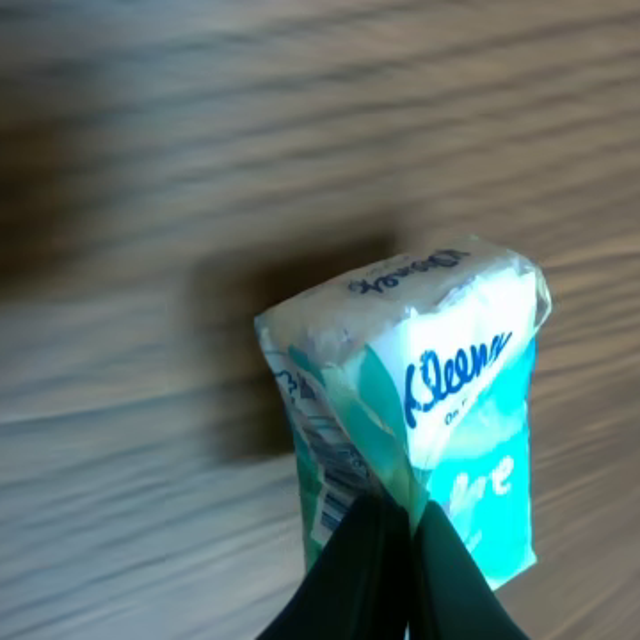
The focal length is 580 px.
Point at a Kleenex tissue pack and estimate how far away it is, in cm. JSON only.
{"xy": [399, 347], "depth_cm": 8.4}
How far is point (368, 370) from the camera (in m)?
0.084
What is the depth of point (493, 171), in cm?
14.6
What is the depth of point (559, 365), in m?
0.184
